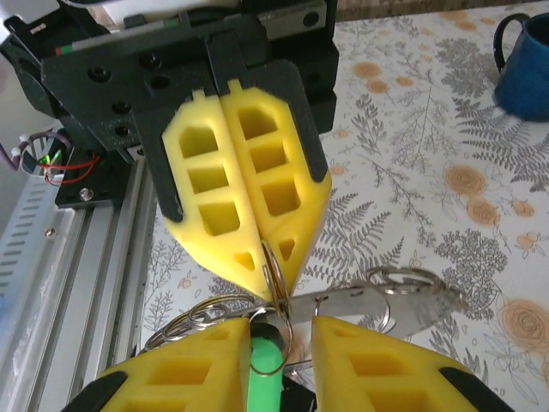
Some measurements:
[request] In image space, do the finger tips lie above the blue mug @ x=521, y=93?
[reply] No.
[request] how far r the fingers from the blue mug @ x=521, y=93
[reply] Approximately 16.7 in.
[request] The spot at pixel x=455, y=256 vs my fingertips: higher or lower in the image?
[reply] Higher.
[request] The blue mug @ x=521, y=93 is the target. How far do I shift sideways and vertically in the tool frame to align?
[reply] 10.9 in right, 1.1 in up.
